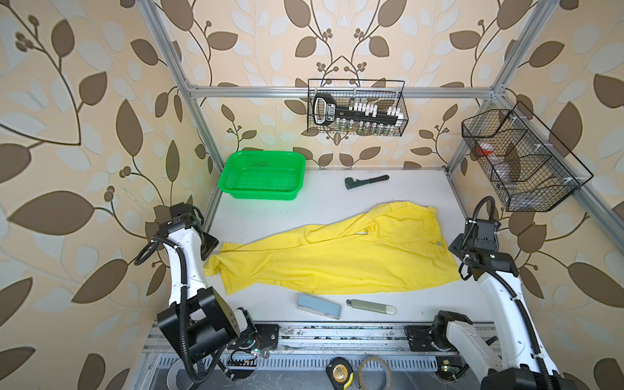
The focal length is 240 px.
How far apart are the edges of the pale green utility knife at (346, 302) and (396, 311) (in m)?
0.169
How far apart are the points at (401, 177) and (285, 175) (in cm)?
58.2
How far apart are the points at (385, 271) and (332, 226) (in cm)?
26.8
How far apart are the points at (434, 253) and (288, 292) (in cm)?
58.0
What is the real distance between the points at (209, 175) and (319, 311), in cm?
81.5
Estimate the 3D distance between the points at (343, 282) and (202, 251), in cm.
48.6
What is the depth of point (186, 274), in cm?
44.5
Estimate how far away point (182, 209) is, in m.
0.634
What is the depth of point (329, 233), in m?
0.981
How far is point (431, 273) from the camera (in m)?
0.869
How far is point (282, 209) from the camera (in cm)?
107.6
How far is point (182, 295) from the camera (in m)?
0.416
